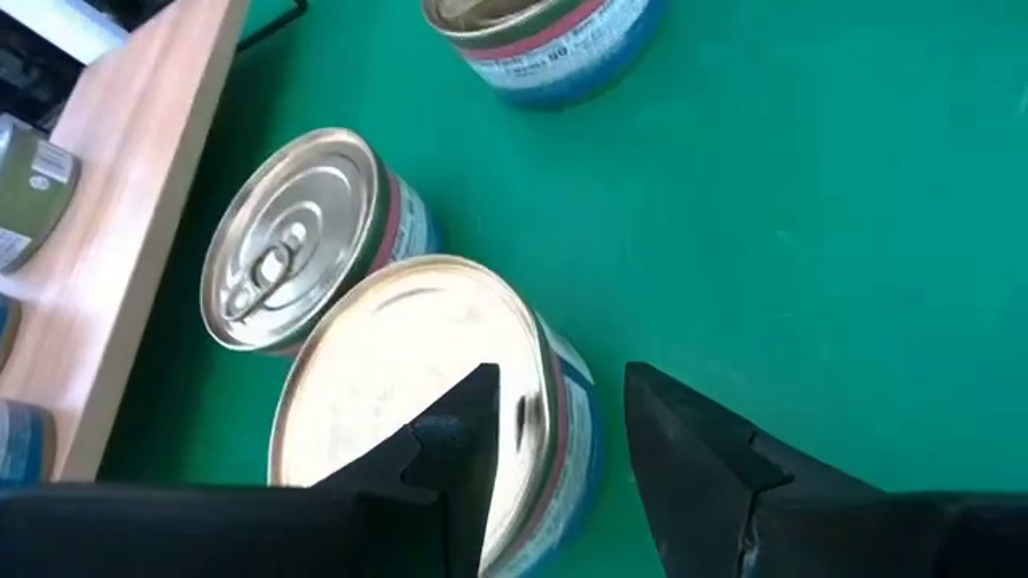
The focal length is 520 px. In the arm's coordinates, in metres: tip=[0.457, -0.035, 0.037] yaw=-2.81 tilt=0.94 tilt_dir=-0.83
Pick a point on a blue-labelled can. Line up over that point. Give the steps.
Blue-labelled can: at (548, 48)
Where the gripper would land: (566, 384)
Gap right in the picture ≈ -0.003 m
Gap up in the picture ≈ 0.120 m
Picture right, in the arm's axes = (cos(yaw), sin(yaw)) = (cos(-2.81), sin(-2.81)) = (-0.946, -0.326)
Picture up, in the arm's axes = (-sin(yaw), cos(yaw)) = (0.326, -0.946)
Move = gap right × picture right + gap up × picture up = -0.003 × (-0.946, -0.326) + 0.120 × (0.326, -0.946) = (0.042, -0.113) m
Goal = tip + move = (0.457, -0.035) + (0.042, -0.113) = (0.499, -0.148) m
Distance to move = √(0.042² + (-0.113)²) = 0.121 m
Lined up before moving (within 0.02 m)? 0.121 ≥ 0.02, so no
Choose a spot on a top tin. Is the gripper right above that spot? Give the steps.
Top tin: at (297, 235)
Where the gripper would land: (566, 384)
Gap right in the picture ≈ -0.097 m
Gap up in the picture ≈ 0.069 m
Picture right, in the arm's axes = (cos(yaw), sin(yaw)) = (cos(-2.81), sin(-2.81)) = (-0.946, -0.326)
Picture up, in the arm's axes = (-sin(yaw), cos(yaw)) = (0.326, -0.946)
Move = gap right × picture right + gap up × picture up = -0.097 × (-0.946, -0.326) + 0.069 × (0.326, -0.946) = (0.114, -0.034) m
Goal = tip + move = (0.457, -0.035) + (0.114, -0.034) = (0.571, -0.069) m
Distance to move = √(0.114² + (-0.034)²) = 0.119 m
Lined up (within 0.02 m)? 0.119 ≥ 0.02, so no
